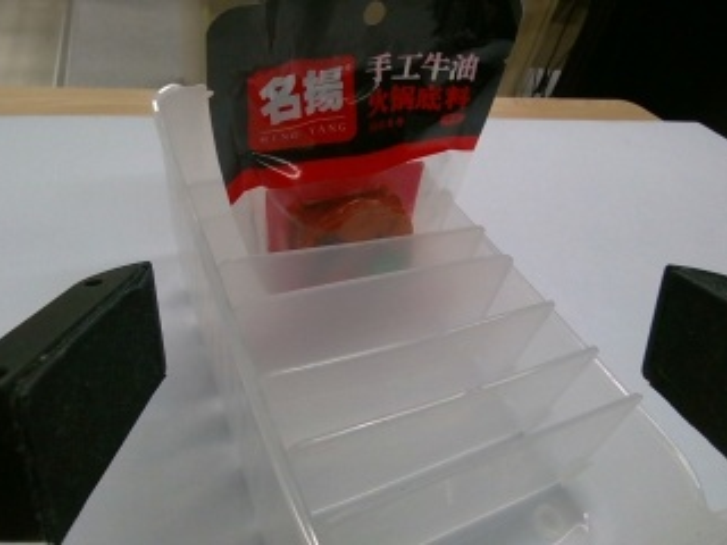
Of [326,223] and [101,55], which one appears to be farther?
[101,55]

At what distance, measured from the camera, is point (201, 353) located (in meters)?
0.226

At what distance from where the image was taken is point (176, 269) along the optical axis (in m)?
0.263

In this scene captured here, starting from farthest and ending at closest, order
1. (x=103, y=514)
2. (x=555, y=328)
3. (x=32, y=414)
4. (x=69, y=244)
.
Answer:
(x=69, y=244) > (x=555, y=328) > (x=103, y=514) > (x=32, y=414)

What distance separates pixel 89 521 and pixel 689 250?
1.382 feet

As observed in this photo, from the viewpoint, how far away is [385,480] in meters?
0.198

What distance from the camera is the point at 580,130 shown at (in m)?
0.524

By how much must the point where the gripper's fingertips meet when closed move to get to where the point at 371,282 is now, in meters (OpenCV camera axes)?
(-0.004, -0.003, 0.089)

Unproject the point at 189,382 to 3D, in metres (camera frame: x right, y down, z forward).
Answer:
(-0.076, 0.048, 0.214)

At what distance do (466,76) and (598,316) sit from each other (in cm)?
18.1

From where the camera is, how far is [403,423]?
0.553ft

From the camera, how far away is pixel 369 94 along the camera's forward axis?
184 mm

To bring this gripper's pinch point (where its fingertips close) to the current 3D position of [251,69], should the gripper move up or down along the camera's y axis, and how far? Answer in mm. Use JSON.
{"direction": "up", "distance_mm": 73}

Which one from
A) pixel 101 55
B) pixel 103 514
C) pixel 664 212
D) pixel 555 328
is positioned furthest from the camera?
pixel 101 55

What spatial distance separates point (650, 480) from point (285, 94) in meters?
0.191

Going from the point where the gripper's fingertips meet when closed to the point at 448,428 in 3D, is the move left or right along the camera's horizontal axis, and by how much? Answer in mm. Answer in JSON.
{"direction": "right", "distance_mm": 26}

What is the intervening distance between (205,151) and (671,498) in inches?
9.27

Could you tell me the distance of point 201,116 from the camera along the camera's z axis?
225 mm

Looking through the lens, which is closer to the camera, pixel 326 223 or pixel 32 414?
pixel 32 414

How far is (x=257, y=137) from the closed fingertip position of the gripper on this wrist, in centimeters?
9.4

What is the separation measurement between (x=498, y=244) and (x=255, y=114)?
218 mm

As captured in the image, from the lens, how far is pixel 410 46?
180 mm

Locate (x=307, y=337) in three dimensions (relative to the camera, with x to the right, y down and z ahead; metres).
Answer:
(-0.024, 0.028, 0.211)

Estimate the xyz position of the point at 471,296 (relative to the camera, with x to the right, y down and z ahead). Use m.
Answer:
(0.051, 0.011, 0.233)

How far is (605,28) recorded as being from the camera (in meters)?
1.381

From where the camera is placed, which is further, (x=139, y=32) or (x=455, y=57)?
(x=139, y=32)

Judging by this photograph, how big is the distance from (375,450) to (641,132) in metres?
0.526
